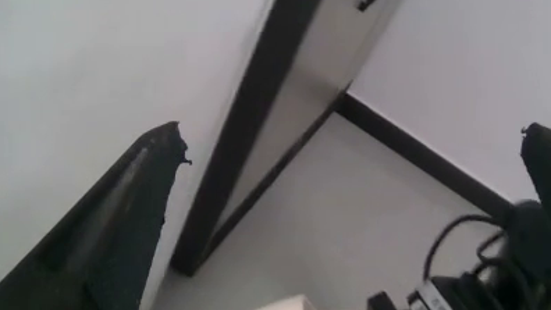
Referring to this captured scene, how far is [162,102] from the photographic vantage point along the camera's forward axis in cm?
26.9

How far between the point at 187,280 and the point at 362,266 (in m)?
0.394

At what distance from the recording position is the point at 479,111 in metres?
1.059

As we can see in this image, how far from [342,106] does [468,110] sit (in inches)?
13.31

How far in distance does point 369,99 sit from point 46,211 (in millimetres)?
1056

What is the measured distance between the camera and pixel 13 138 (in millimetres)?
176

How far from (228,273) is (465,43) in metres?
0.713

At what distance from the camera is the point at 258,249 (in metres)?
0.922

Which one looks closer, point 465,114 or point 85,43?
point 85,43

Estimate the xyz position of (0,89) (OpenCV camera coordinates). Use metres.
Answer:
(-0.092, -0.022, 0.161)

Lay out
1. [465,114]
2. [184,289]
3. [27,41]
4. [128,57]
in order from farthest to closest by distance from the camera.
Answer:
[465,114] > [184,289] > [128,57] > [27,41]

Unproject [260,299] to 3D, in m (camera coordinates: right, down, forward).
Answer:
(-0.026, 0.269, 0.855)

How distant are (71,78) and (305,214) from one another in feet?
2.844

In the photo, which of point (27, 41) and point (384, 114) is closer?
point (27, 41)

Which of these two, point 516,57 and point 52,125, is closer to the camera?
point 52,125

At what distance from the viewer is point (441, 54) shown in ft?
3.401

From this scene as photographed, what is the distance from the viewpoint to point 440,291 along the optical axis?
0.291 metres

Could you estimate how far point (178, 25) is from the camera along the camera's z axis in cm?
25.1

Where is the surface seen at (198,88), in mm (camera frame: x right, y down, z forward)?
(-50, -44, 306)

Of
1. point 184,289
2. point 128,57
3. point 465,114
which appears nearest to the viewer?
point 128,57

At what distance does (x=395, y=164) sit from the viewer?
50.47 inches

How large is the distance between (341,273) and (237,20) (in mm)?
758

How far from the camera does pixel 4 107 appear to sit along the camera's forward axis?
0.166 metres
